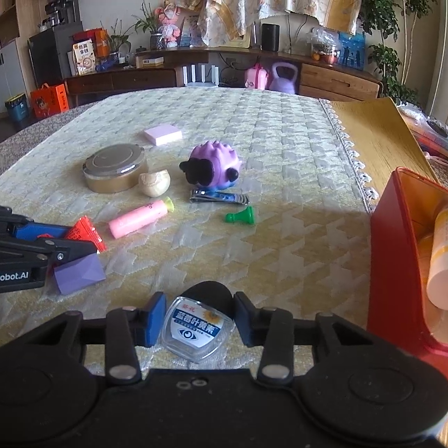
Operator: To put the orange wrapper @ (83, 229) at the image centre by sliding the object itself, should it move left or right?
a. right
b. left
Robot: a.
Operator: If the wrist turned the camera away from the orange wrapper, would it be turning left or right?
a. right
b. left
Robot: a.
Operator: Suppose someone mistakenly exchanged the positions of the purple toy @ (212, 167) and the purple block @ (84, 272). Would the purple toy end up on the left or right of the purple block @ (84, 272) from this camera's view?
a. left
b. right
Robot: a.
Operator: If a scanner bar swept this photo starting at its right side, which would it pass over later, the purple toy or the purple block @ (84, 272)?
a. the purple toy
b. the purple block
Robot: b.
